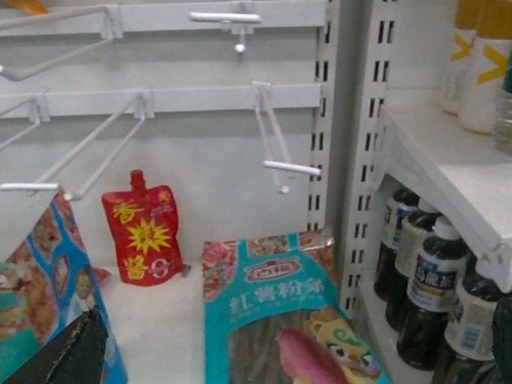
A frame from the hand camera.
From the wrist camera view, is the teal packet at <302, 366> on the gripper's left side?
no

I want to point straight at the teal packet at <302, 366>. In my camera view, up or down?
down

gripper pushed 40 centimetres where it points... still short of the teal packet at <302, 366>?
no

